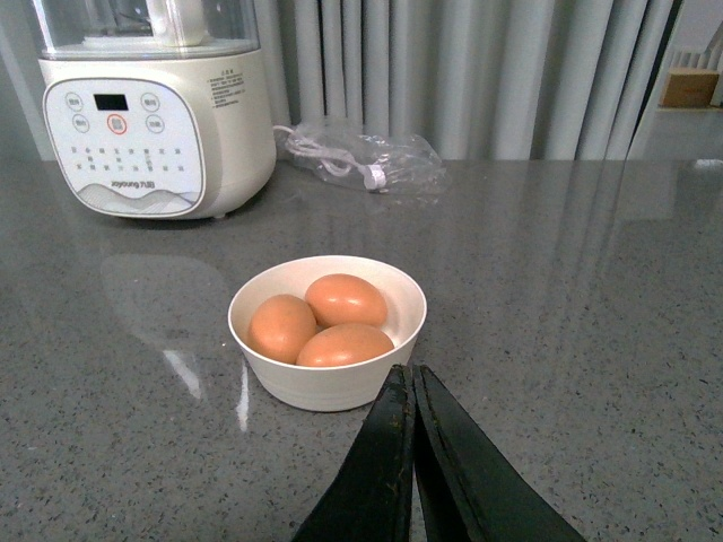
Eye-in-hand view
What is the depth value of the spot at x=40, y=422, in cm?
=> About 25.3 cm
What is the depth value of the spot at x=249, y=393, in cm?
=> About 27.3 cm
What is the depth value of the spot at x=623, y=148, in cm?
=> About 70.4 cm
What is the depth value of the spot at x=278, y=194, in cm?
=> About 57.2 cm
